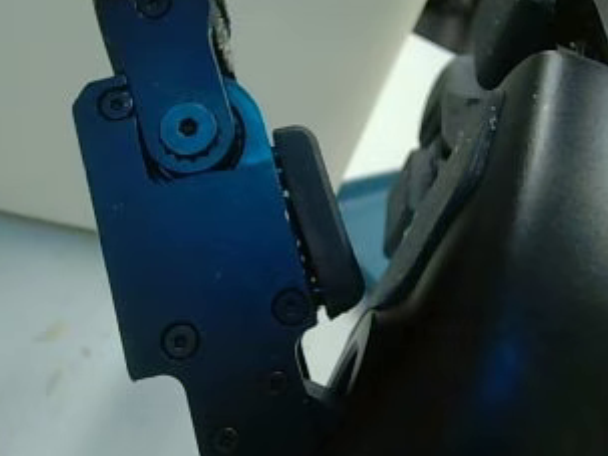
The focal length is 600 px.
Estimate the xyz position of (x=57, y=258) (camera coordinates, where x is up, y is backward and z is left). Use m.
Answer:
(-0.010, -0.218, 0.086)

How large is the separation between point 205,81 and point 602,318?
0.050m

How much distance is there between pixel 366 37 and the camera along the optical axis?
0.611 ft

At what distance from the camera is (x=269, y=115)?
19.8cm

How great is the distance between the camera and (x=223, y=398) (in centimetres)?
7.1

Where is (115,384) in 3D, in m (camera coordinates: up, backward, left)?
(-0.047, -0.190, 0.057)

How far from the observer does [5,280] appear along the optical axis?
0.205 meters

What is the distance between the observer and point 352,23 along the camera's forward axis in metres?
0.181

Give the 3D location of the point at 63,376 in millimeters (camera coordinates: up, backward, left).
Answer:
(-44, -186, 71)

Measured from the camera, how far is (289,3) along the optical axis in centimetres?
17.4

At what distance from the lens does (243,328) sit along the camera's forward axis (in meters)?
0.071

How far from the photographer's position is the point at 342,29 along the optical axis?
181 mm

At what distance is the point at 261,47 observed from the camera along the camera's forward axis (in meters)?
0.182

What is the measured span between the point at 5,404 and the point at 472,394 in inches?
6.22
